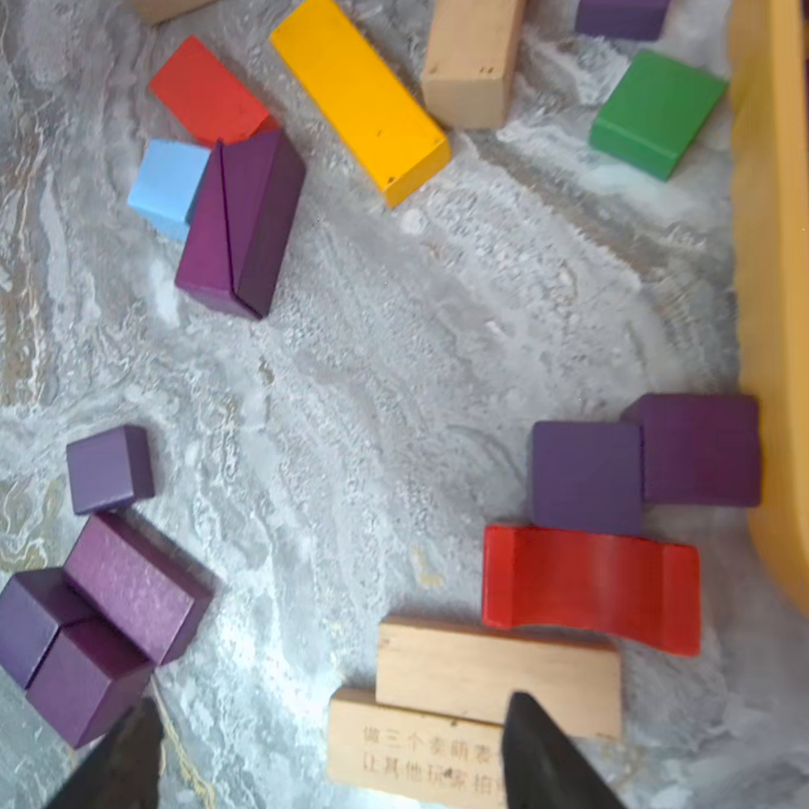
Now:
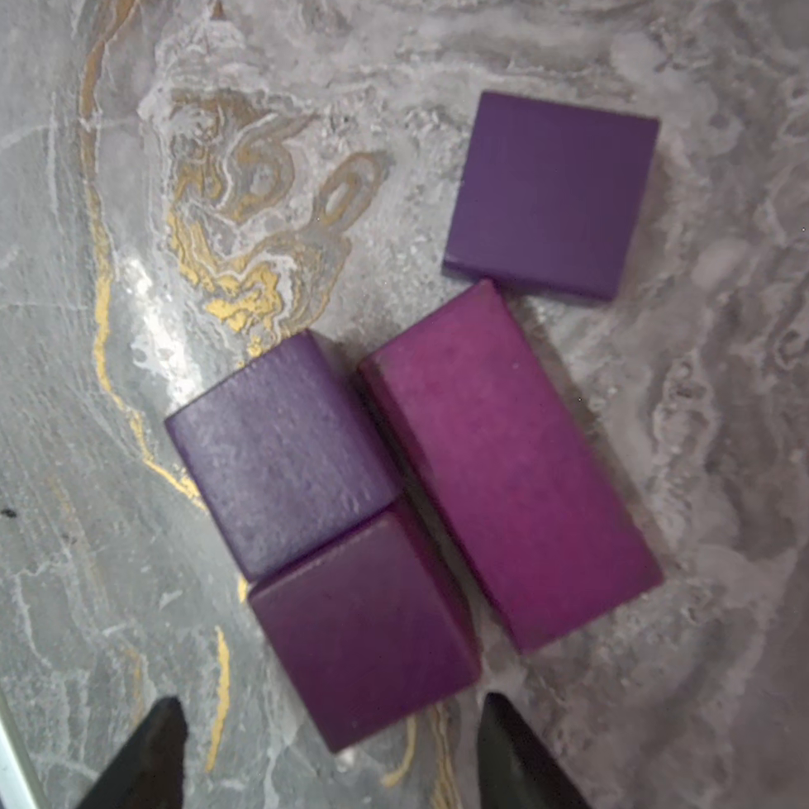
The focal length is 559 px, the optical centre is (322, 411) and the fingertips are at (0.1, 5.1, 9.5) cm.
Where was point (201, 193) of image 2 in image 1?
out of view
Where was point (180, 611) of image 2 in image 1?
[44, 738]
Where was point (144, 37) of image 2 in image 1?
out of view
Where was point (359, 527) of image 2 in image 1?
[55, 640]
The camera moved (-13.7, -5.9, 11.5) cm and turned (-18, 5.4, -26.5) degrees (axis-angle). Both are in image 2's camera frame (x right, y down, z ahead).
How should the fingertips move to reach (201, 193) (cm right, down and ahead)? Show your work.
Match in image 1: out of view, so can't triangulate
Depth ≈ 12.3 cm
Right of the camera ≈ -2.7 cm
Down from the camera ≈ -4.5 cm
From the fingertips = (right, down, depth) - fingertips = (-2.7, -4.5, 12.3) - (0.1, 5.1, 9.5) = (-2.8, -9.6, 2.8) cm
Between the fingers? no
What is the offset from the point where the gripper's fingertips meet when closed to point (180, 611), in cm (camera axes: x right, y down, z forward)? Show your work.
Match in image 1: (44, 738)
Lens distortion: small
With the camera's turn undone = (44, 738) rotated by (18, -5.4, 26.5) degrees = (-72, 393)
Parallax in x = -72 - 180 = -252 px
Pixels from centre = -72 - 322 = -394 px
Depth = (focal length × move right - pixels from centre × move ahead) / parallax = (559 × (-13.7) - (-394) × 11.5) / (-252) = (-7658.3 - (-4531)) / (-252) = -3127.3 / (-252) = 12.4 cm
Right of the camera ≈ -3.2 cm
Down from the camera ≈ 4.1 cm
From the fingertips = (right, down, depth) - fingertips = (-3.2, 4.1, 12.4) - (0.1, 5.1, 9.5) = (-3.3, -1.0, 2.9) cm
Between the fingers? no
